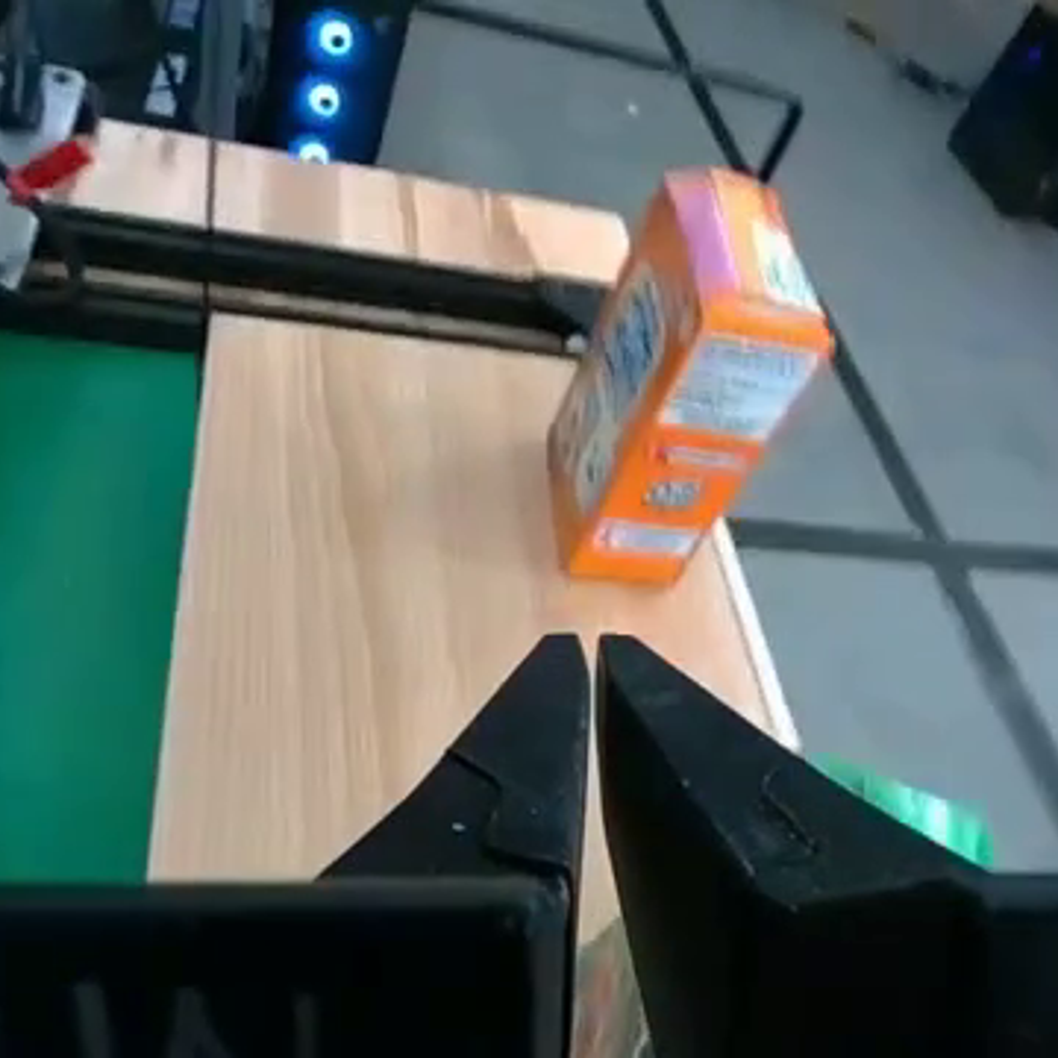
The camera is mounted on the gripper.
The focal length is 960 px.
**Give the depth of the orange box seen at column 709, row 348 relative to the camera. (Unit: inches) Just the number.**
10.4

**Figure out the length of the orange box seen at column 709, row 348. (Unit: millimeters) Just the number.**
135

